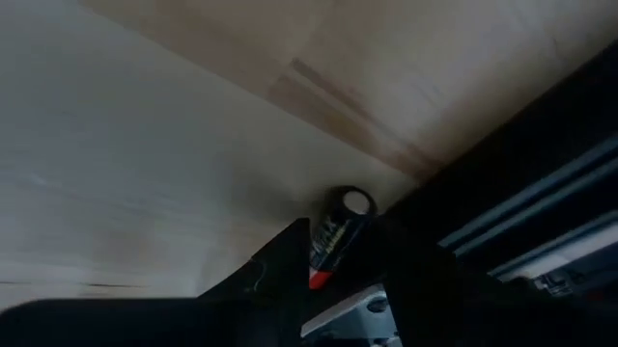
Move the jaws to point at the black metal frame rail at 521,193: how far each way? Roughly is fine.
right: 6 centimetres; up: 2 centimetres
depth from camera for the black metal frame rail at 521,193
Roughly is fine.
approx. 10 centimetres
